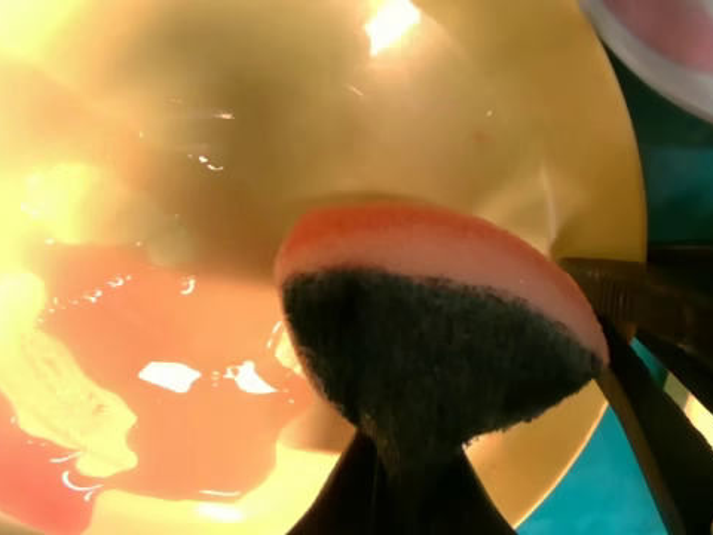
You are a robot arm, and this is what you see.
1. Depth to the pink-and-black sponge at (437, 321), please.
72mm.
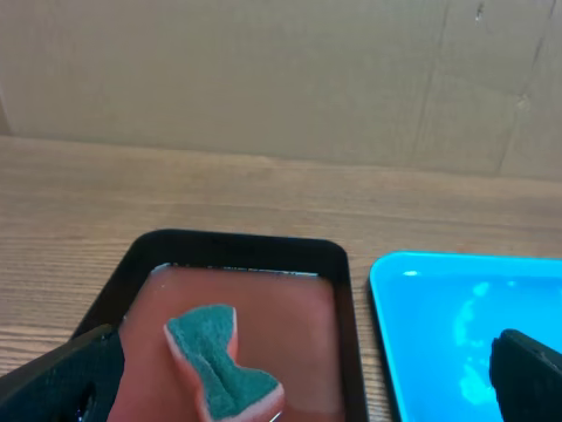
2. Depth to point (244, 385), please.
234mm.
